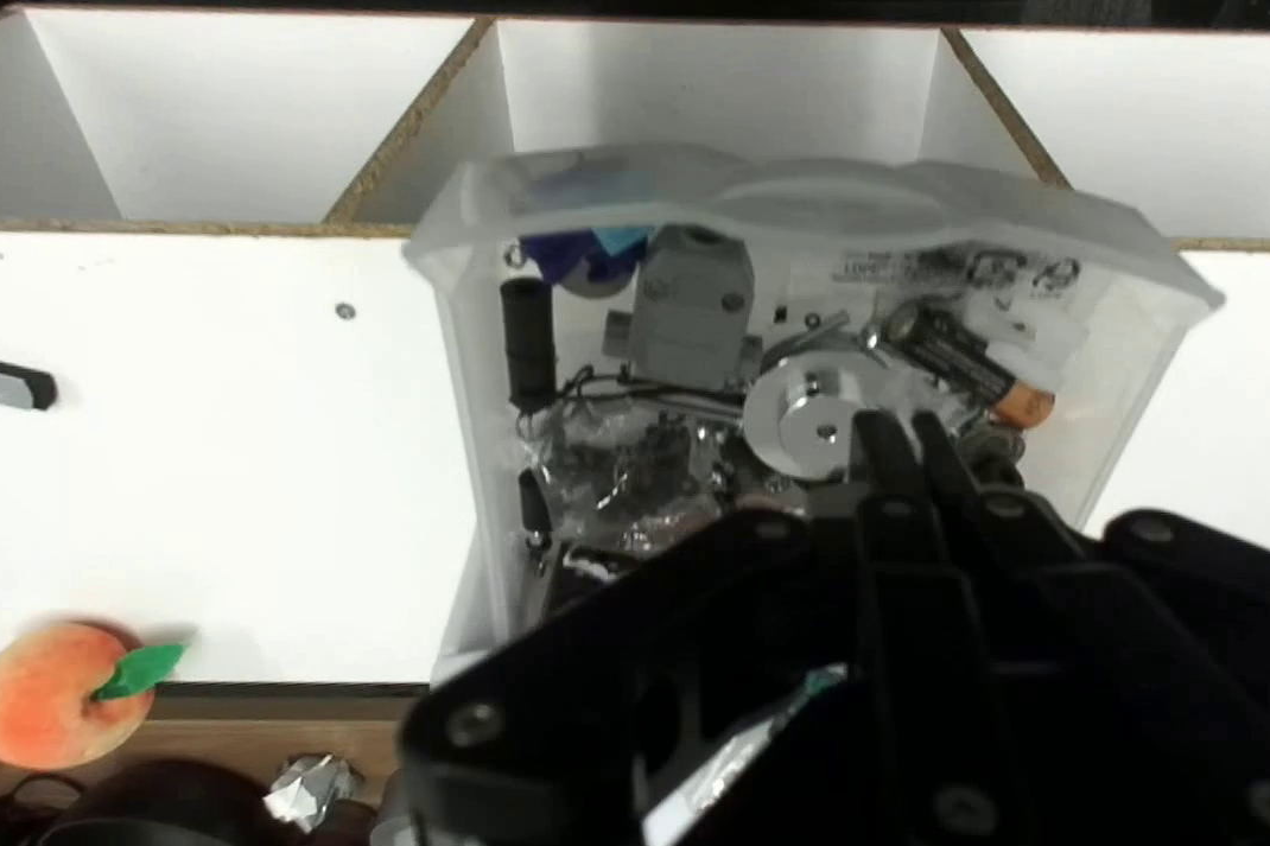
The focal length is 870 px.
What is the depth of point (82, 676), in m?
0.45
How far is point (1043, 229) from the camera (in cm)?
17.4
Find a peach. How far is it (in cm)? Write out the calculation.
Position in the image: (45, 727)
Opposite edges: (18, 638), (89, 760)
Span in the image = √((89 - 18)² + (760 - 638)²) = 141 px
Real span ≈ 7.3 cm
Distance = focal length · real span / span in the image = 870 · 7.3 / 141 = 45.0 cm
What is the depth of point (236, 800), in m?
0.71
